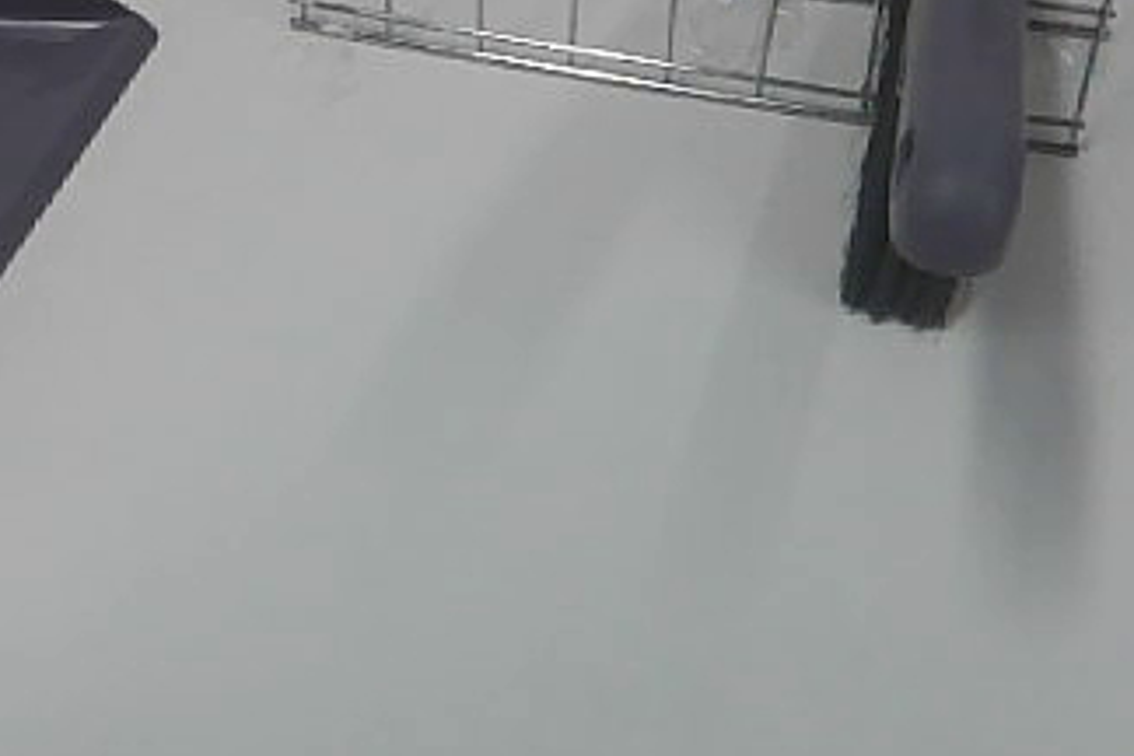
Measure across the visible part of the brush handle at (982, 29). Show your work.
True size ≈ 2.8 cm
Endpoints: (911, 22), (1022, 33)
Apparent size = √((1022 - 911)² + (33 - 22)²) = 112 px
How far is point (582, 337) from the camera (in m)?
0.552
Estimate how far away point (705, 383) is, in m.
0.537
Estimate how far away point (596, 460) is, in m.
0.514
